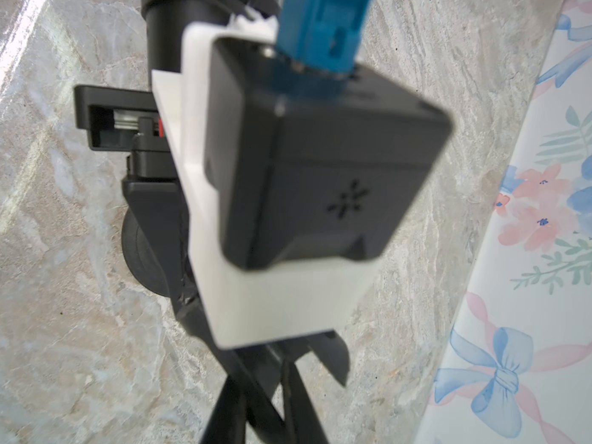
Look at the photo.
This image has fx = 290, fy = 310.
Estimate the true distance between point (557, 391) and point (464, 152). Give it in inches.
13.3
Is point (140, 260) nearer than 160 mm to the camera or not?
no
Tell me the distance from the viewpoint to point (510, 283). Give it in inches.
20.5
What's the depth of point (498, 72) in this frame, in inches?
19.8
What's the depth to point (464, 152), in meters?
0.487
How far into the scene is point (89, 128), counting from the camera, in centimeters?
10.0
